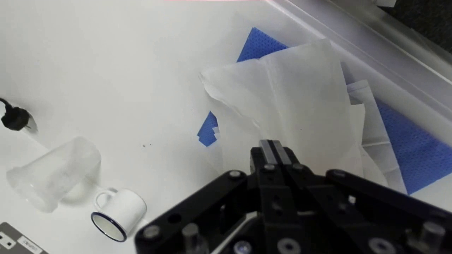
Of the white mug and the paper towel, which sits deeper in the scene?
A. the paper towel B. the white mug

B. the white mug

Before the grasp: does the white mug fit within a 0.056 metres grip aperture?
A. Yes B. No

B. No

